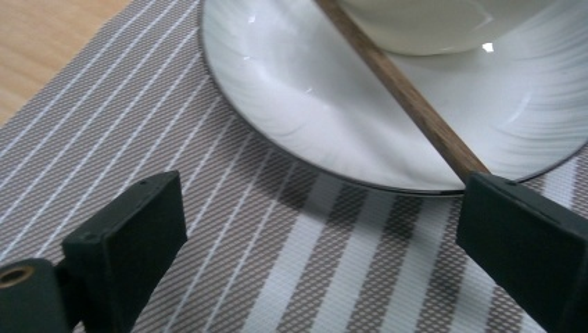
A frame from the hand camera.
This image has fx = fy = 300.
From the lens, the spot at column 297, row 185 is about 0.133 m away.
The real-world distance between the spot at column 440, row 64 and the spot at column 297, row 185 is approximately 0.094 m.
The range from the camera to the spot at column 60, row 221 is 0.129 m.
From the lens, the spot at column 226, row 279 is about 0.117 m away.
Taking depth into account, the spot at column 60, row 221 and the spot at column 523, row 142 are 0.197 m apart.
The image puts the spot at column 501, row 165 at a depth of 0.114 m.
